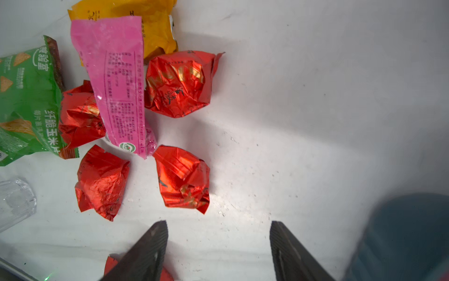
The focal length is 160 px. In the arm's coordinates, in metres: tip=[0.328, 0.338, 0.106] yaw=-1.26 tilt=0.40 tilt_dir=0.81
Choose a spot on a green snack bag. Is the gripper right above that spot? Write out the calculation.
Green snack bag: at (33, 104)
Going straight down, the gripper lands at: (235, 180)
Offset right in the picture ≈ -0.226 m
Offset up in the picture ≈ 0.077 m
Picture right, in the arm's axes = (cos(yaw), sin(yaw)) = (cos(-1.26), sin(-1.26)) = (0.306, -0.952)
Picture up, in the arm's axes = (-sin(yaw), cos(yaw)) = (0.952, 0.306)
Move = offset right * picture right + offset up * picture up = -0.226 * (0.306, -0.952) + 0.077 * (0.952, 0.306) = (0.004, 0.239) m
Goal = tip + move = (0.328, 0.338) + (0.004, 0.239) = (0.332, 0.577) m
Distance to move = sqrt(0.004^2 + 0.239^2) = 0.239 m
Lined up (within 0.02 m)? 0.239 >= 0.02, so no
